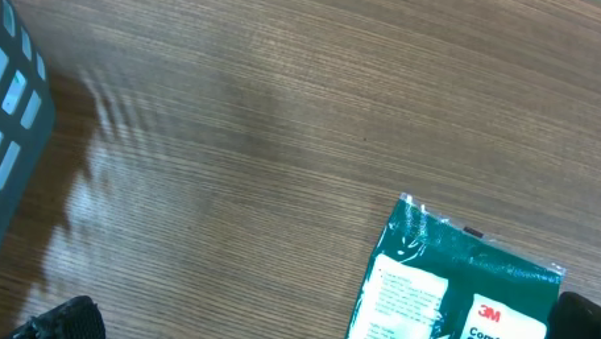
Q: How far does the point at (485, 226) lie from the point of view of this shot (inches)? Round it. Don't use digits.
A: Thirteen inches.
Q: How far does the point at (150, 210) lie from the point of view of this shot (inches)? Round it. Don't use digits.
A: Twelve inches.
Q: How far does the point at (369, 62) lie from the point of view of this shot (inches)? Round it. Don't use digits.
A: Fourteen inches.
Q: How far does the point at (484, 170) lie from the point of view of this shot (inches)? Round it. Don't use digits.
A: Thirteen inches.
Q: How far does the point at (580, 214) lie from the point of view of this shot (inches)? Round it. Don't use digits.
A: Thirteen inches.
